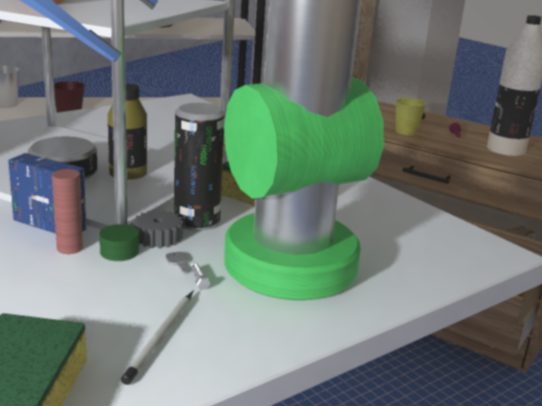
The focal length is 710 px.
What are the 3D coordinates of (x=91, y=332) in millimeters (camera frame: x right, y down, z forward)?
(-153, 111, 596)

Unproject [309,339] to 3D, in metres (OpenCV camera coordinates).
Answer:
(0.032, 0.117, 0.612)

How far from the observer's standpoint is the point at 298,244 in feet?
2.199

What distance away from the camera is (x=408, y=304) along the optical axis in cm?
67.6

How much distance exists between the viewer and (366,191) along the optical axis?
3.015ft

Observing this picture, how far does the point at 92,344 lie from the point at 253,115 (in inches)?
9.45

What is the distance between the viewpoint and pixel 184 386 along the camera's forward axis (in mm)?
543

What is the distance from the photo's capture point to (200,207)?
0.769 metres

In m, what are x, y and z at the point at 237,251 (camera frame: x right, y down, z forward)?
(-0.032, 0.046, 0.677)

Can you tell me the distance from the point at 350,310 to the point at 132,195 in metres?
0.318

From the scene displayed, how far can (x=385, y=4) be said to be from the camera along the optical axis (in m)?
2.091

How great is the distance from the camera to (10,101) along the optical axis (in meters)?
1.845

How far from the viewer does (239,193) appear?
860 millimetres

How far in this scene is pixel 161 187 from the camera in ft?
2.840
